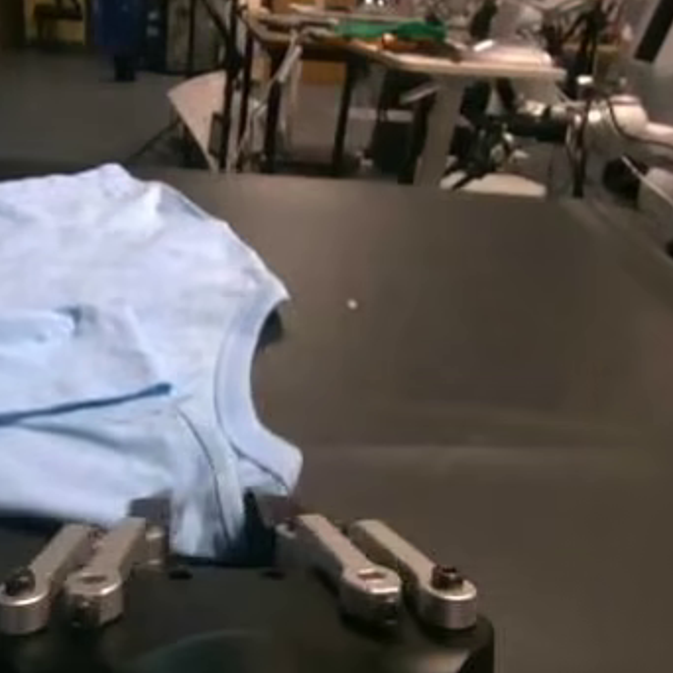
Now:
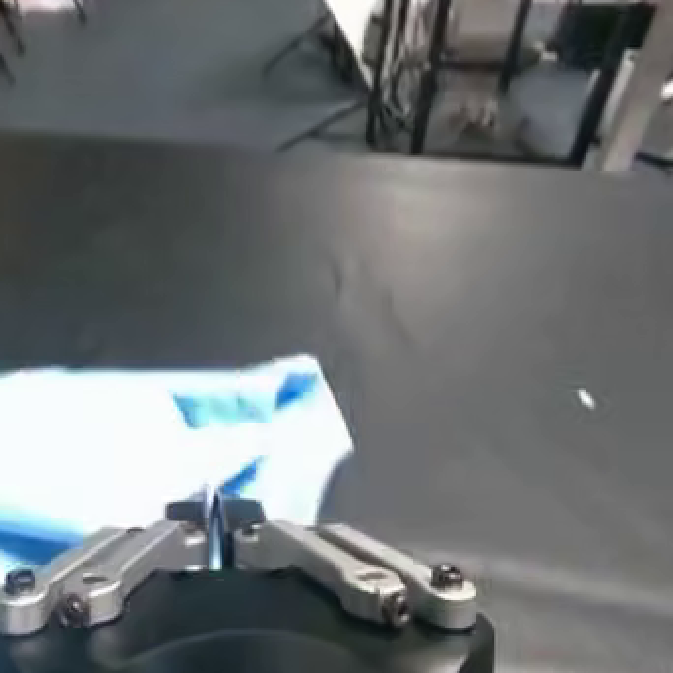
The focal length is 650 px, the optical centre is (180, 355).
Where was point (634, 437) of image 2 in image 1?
[383, 328]
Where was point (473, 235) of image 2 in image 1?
[272, 218]
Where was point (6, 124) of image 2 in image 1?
out of view
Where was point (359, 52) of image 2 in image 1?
[205, 145]
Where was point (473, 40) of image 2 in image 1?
[304, 148]
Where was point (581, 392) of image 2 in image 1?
[347, 305]
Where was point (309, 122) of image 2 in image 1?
hidden
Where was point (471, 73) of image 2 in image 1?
[304, 173]
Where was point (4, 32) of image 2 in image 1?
out of view
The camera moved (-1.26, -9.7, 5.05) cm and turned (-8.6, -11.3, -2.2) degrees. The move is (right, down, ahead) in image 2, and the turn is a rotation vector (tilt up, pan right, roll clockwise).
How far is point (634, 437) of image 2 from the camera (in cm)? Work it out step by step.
Same point in image 1: (383, 328)
Lens distortion: small
With the camera's turn undone = (383, 328) rotated by (8.6, 11.3, 2.2) degrees = (544, 233)
Disparity in y = 233 - 437 = -204 px
Pixels from centre = 233 - 355 = -122 px
Depth = (focal length × move down - pixels from centre × move ahead) / disparity = (650 × (-9.7) - (-122) × 5.05) / (-204) = (-6305 - (-616.1)) / (-204) = -5688.9 / (-204) = 27.9 cm
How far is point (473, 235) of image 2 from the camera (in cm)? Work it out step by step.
Same point in image 1: (272, 218)
Lens distortion: small
With the camera's turn undone = (272, 218) rotated by (8.6, 11.3, 2.2) degrees = (424, 108)
Disparity in y = 108 - 235 = -127 px
Pixels from centre = 108 - 355 = -247 px
Depth = (focal length × move down - pixels from centre × move ahead) / disparity = (650 × (-9.7) - (-247) × 5.05) / (-127) = (-6305 - (-1247.35)) / (-127) = -5057.65 / (-127) = 39.8 cm
